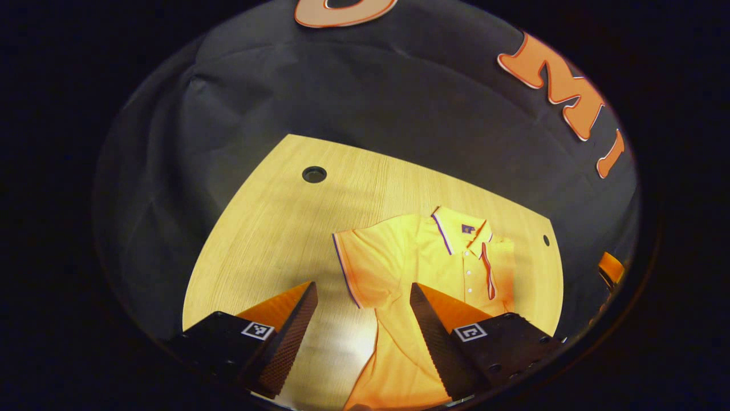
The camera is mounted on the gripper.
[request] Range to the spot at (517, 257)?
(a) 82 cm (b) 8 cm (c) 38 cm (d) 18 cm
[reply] (c) 38 cm
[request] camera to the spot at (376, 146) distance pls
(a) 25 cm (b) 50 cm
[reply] (b) 50 cm
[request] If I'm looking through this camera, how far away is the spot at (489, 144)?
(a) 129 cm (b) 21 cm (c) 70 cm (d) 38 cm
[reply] (d) 38 cm
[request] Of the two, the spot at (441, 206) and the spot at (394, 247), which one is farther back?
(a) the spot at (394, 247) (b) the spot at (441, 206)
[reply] (b) the spot at (441, 206)
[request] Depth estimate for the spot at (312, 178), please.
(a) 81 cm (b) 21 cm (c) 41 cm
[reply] (c) 41 cm
